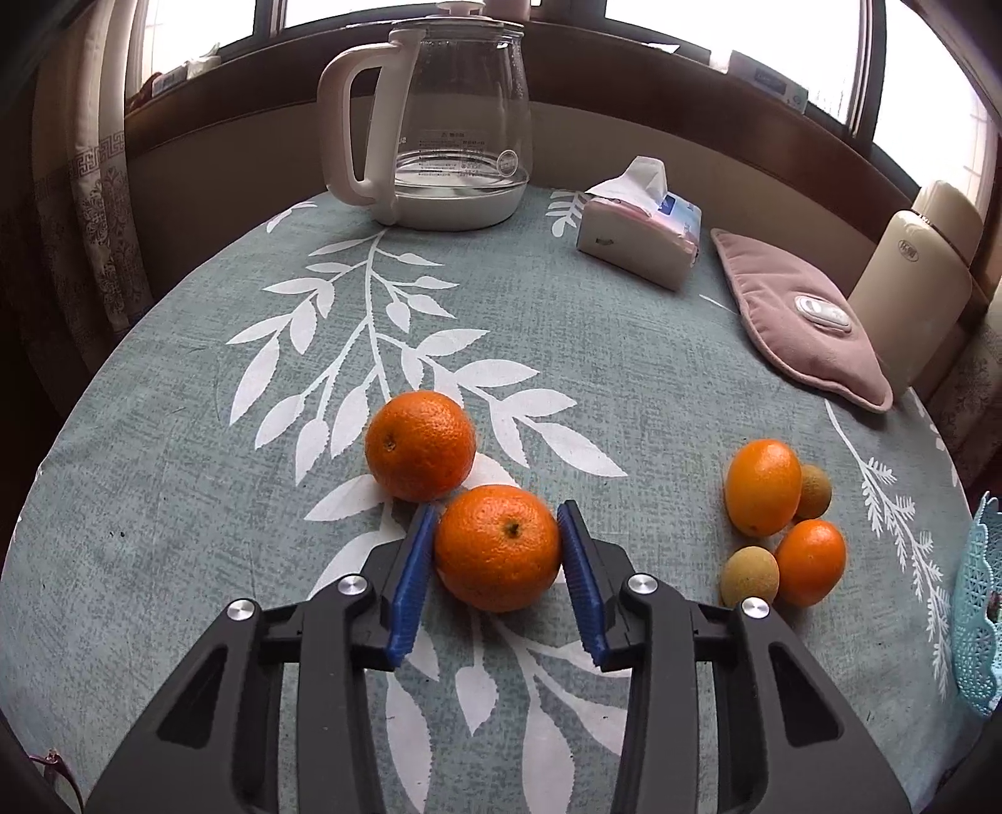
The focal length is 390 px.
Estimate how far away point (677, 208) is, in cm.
27.2
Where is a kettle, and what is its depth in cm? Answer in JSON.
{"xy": [450, 128], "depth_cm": 24.8}
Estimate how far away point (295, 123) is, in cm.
37.9
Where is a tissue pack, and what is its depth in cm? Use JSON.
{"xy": [655, 244], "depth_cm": 25.1}
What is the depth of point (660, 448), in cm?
16.8
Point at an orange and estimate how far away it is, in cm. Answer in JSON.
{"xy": [495, 538], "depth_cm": 10.1}
